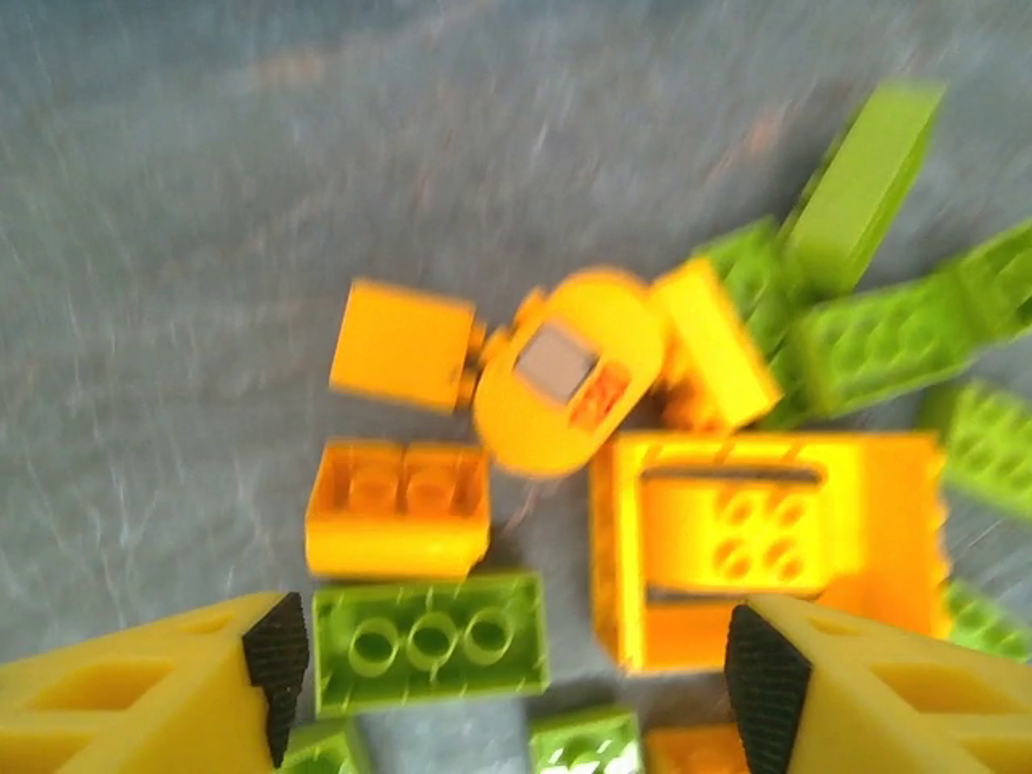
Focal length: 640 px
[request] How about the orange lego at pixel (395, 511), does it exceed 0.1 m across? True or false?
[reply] False
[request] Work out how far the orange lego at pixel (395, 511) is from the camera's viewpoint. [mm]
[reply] About 174 mm
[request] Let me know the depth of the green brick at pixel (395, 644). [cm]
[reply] About 17.3 cm
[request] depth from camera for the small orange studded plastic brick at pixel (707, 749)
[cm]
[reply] About 19.0 cm
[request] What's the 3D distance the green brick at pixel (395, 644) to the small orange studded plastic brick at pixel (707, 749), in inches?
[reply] About 3.9 in
